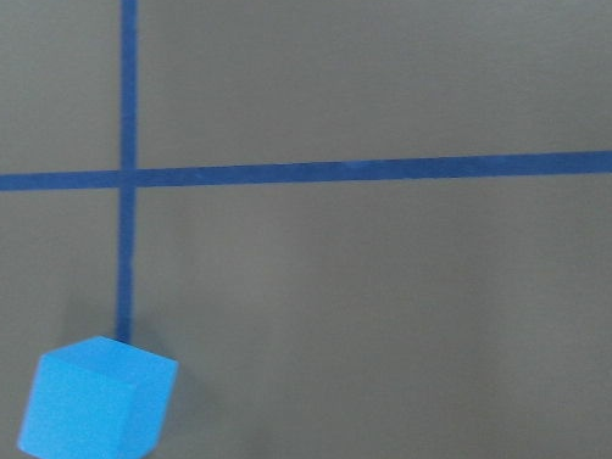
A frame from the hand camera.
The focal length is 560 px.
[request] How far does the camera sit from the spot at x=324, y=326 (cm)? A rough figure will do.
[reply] It's about 29 centimeters away.
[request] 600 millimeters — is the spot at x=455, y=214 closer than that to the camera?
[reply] Yep.
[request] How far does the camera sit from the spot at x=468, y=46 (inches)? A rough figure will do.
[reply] The depth is 11 inches.
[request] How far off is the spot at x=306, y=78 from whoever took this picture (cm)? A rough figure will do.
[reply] The depth is 29 centimeters.
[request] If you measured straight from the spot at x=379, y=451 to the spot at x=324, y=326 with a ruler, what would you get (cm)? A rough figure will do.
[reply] Somewhere around 7 centimeters.
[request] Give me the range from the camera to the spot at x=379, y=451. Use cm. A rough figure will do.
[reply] Approximately 28 centimeters.
